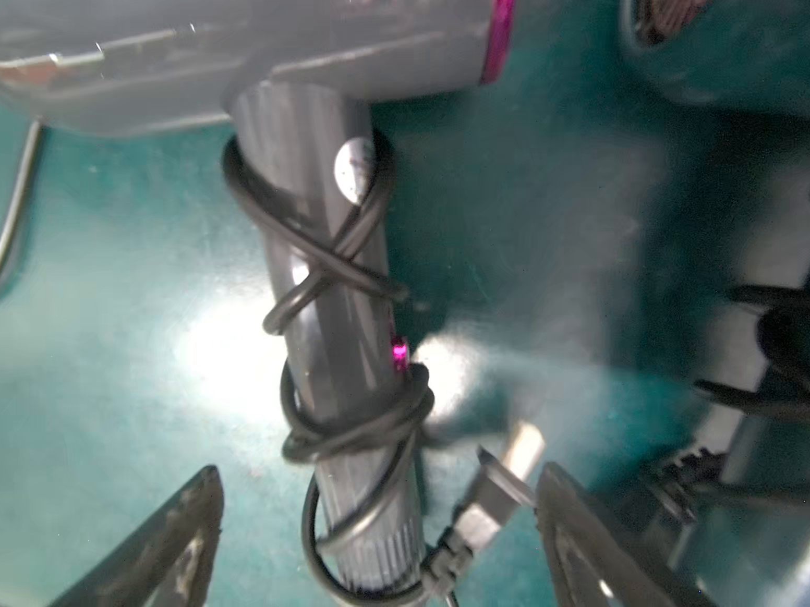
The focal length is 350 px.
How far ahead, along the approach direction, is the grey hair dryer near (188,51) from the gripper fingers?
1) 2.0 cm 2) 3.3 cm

1) 2.0 cm

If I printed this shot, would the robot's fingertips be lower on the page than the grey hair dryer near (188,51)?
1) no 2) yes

2) yes

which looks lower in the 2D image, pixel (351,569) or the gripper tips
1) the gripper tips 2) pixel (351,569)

2) pixel (351,569)

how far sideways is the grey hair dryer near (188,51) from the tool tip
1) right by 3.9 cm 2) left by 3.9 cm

2) left by 3.9 cm

